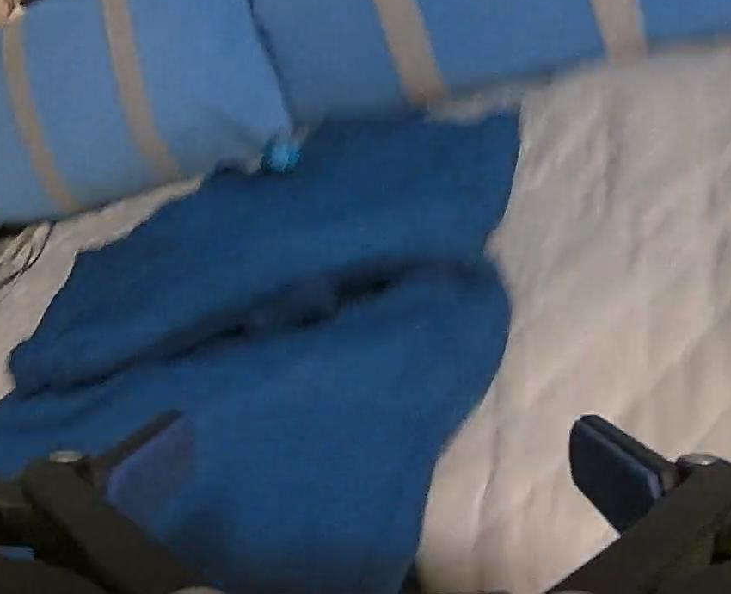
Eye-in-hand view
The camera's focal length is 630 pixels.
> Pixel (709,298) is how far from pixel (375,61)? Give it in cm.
47.9 centimetres
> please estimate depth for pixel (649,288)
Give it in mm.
375 millimetres
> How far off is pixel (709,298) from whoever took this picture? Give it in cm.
34.8 centimetres
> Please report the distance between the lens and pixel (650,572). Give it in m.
0.062 metres
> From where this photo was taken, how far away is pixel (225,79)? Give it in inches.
30.5 inches
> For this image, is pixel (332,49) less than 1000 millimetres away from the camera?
Yes
